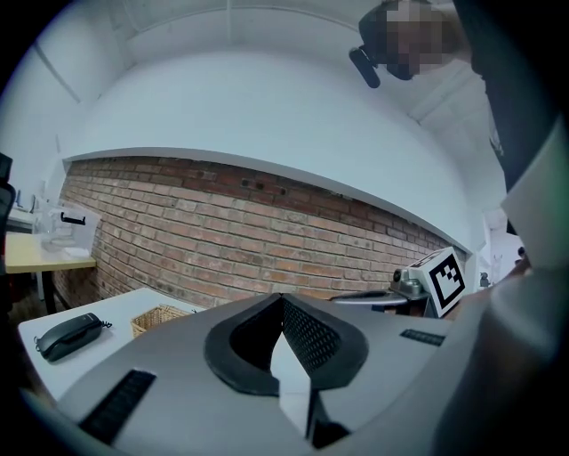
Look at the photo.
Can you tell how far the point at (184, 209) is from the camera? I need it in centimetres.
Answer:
Its depth is about 56.8cm.
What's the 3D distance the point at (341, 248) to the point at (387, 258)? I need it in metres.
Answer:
Looks like 0.361m.
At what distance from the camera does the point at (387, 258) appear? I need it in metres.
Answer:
0.718m.
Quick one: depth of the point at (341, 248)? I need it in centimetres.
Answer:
I'd say 67.2cm.
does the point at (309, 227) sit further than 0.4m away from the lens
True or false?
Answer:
true
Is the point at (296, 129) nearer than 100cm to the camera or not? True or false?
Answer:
true
